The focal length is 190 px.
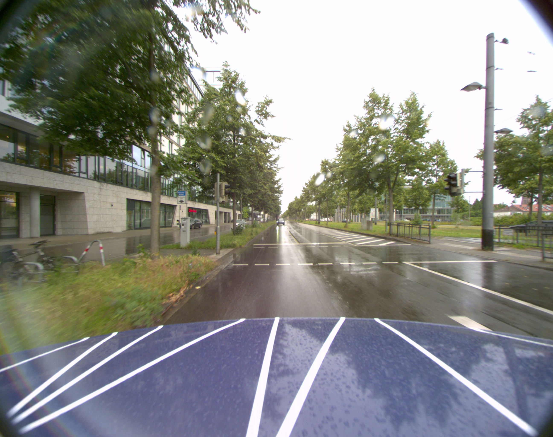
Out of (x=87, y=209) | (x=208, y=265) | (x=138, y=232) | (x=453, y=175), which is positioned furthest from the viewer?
(x=138, y=232)

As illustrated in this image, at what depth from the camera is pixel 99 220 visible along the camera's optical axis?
17.7 meters

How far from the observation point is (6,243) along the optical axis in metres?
11.8

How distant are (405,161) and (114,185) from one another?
2578 centimetres

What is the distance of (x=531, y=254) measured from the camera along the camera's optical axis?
6.50 metres

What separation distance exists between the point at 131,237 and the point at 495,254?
21976 mm

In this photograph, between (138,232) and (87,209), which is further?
(138,232)

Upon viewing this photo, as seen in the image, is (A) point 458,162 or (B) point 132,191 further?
(A) point 458,162

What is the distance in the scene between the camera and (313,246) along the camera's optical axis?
31.5 feet

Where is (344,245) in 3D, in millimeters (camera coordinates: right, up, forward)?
(3338, -1244, 9622)

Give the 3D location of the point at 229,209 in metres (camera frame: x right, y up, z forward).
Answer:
(-15.57, 3.42, 62.14)

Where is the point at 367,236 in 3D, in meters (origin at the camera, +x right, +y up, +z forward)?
(5.97, -1.04, 12.82)

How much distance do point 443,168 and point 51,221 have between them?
42.8 meters

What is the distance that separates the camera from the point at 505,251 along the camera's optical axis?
275 inches

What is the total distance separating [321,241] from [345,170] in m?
7.55

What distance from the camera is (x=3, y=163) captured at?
460 inches

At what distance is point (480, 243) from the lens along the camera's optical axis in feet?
29.3

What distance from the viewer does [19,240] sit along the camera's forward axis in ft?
45.1

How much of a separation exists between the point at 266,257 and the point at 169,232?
17.8m

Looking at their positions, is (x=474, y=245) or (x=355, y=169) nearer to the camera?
(x=474, y=245)

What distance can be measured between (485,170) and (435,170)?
2074 cm

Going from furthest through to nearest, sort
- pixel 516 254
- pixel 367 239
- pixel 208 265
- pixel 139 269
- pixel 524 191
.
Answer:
pixel 524 191
pixel 367 239
pixel 516 254
pixel 208 265
pixel 139 269

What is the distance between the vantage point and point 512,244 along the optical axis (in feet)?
27.4
